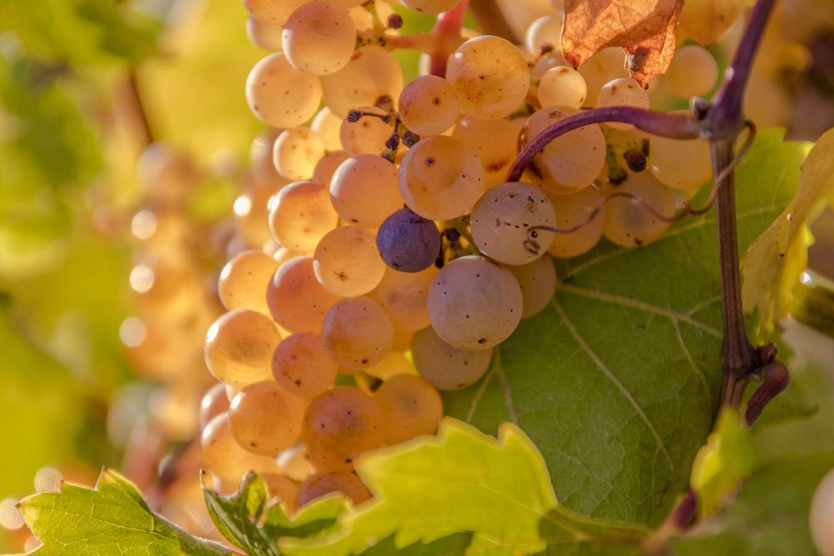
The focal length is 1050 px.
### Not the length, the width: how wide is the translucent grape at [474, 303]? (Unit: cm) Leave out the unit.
1.5

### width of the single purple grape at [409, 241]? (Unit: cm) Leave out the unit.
1.0

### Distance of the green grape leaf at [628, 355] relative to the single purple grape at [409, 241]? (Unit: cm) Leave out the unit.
4.5

